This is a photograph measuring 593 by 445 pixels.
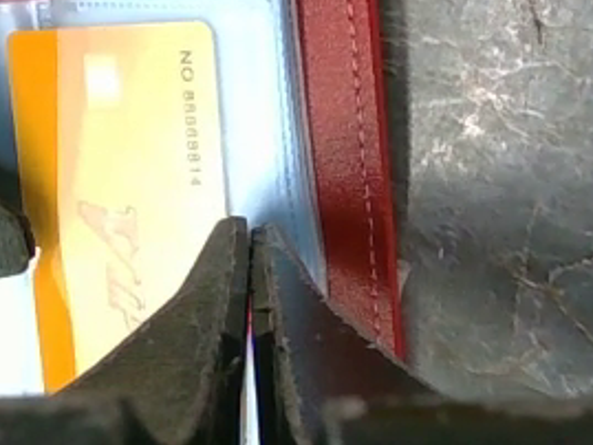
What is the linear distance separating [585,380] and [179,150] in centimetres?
7.7

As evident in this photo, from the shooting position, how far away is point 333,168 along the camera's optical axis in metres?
0.14

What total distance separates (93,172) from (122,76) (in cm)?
2.1

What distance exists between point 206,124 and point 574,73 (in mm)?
62

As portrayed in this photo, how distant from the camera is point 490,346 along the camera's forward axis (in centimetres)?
14.2

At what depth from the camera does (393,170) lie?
0.14m

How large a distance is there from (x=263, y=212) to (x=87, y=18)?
53 millimetres

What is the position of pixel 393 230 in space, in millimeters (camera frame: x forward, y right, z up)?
(145, 16, -1)

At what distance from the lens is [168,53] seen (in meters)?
0.15

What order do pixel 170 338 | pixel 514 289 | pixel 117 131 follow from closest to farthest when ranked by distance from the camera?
pixel 170 338 → pixel 514 289 → pixel 117 131

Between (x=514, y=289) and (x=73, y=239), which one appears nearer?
(x=514, y=289)

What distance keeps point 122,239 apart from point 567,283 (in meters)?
0.08

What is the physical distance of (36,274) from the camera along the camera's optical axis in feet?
0.61

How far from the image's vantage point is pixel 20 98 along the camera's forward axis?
178mm

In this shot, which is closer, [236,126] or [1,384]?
[236,126]

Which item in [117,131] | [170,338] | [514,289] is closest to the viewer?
[170,338]

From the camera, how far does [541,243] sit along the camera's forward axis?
134 millimetres

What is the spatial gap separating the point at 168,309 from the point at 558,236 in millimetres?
62

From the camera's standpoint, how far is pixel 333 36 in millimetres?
139

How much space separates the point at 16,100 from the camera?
0.586 feet

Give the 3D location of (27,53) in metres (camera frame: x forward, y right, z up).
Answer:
(0.175, -0.056, 0.035)

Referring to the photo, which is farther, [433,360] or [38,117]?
[38,117]

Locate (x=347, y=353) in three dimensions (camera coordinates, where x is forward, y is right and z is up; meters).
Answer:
(0.091, 0.005, -0.013)
